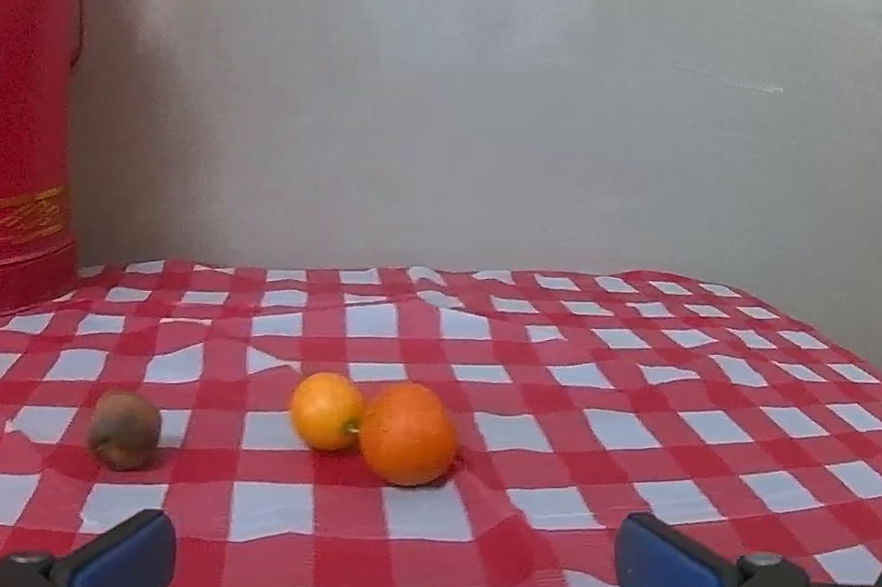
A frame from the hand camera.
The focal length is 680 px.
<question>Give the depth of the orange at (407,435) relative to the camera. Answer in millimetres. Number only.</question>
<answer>246</answer>
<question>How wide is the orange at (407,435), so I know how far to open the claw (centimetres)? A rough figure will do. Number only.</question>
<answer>3</answer>
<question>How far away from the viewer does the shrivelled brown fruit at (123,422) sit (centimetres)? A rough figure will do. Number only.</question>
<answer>24</answer>
